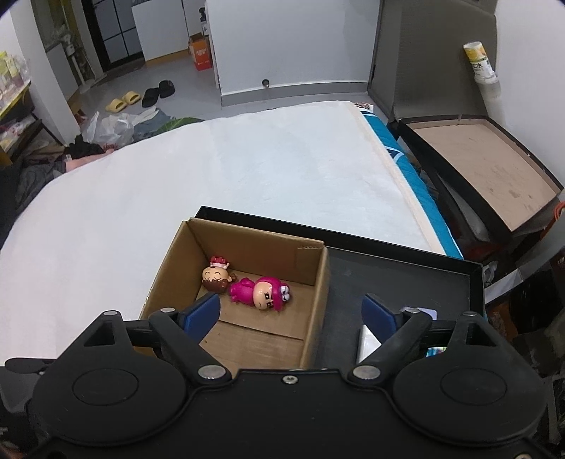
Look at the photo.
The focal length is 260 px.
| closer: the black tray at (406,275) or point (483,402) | point (483,402) |
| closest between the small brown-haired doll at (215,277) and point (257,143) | the small brown-haired doll at (215,277) |
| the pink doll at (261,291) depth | 25.5 cm |
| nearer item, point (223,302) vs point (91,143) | point (223,302) |
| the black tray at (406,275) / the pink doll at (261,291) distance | 17.7 cm |
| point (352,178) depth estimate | 39.0 cm |
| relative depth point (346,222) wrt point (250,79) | -86.4 cm |
